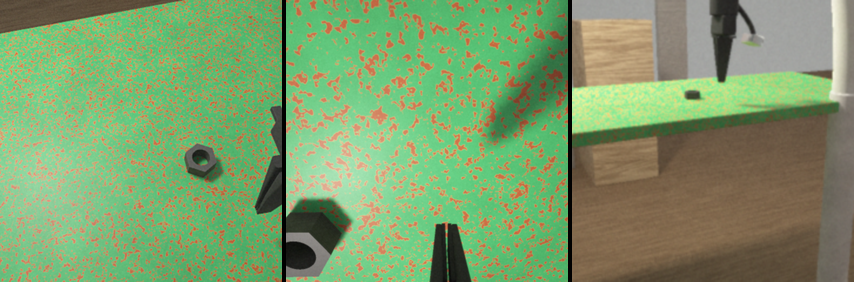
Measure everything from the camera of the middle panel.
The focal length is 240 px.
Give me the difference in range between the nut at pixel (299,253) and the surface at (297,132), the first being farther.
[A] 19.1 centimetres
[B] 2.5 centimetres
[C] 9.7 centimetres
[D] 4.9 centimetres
[B] 2.5 centimetres
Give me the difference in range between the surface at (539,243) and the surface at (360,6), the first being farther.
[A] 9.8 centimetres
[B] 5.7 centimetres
[B] 5.7 centimetres
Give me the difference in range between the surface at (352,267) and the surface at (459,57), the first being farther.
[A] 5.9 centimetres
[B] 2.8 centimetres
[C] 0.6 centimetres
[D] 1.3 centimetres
[A] 5.9 centimetres
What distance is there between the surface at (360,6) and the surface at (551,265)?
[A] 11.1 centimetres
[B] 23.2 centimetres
[B] 23.2 centimetres
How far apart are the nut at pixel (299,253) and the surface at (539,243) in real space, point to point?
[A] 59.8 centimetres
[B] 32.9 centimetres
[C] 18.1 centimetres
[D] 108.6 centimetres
[C] 18.1 centimetres
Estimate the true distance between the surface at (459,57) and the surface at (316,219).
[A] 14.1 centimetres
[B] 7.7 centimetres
[A] 14.1 centimetres
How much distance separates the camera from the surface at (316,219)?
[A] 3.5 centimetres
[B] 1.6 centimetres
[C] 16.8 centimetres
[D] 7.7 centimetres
[C] 16.8 centimetres
